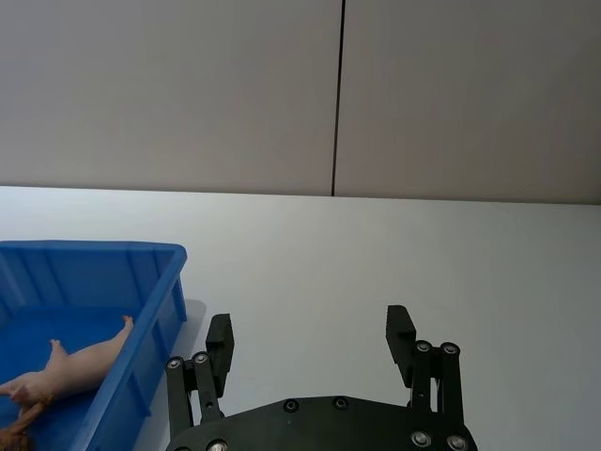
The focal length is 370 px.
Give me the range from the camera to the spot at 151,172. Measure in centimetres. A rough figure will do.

That's 58 centimetres.

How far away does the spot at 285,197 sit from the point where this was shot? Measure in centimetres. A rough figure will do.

56 centimetres, roughly.

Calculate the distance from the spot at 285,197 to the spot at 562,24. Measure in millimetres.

Around 403 millimetres, point to point.

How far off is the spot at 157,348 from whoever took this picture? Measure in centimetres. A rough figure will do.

Maybe 28 centimetres.

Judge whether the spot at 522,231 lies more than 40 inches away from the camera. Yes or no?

no

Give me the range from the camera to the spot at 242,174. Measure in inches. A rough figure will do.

Roughly 22 inches from the viewpoint.

